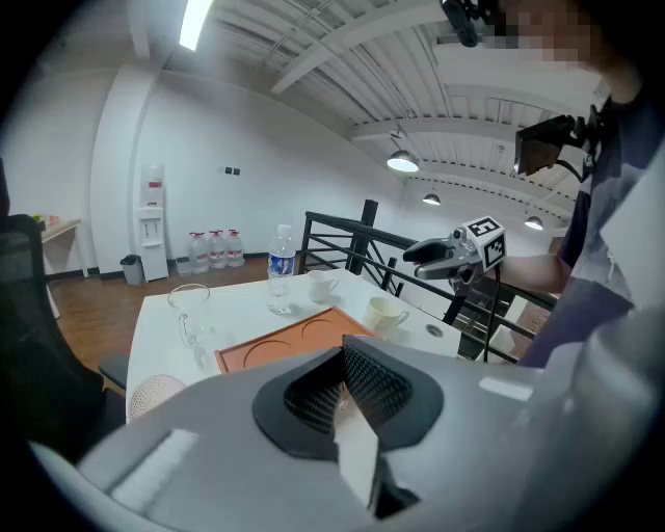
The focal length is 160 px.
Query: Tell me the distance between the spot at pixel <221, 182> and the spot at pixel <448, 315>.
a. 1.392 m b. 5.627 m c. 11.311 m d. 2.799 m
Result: d
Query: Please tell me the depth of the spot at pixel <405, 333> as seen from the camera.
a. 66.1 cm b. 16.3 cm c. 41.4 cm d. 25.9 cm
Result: c
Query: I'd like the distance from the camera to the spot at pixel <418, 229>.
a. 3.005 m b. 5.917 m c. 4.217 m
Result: c
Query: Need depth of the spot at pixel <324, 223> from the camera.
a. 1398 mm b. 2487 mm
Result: a
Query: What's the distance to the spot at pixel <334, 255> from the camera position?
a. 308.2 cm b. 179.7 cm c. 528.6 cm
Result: a
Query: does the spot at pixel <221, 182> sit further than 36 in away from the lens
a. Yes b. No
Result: a
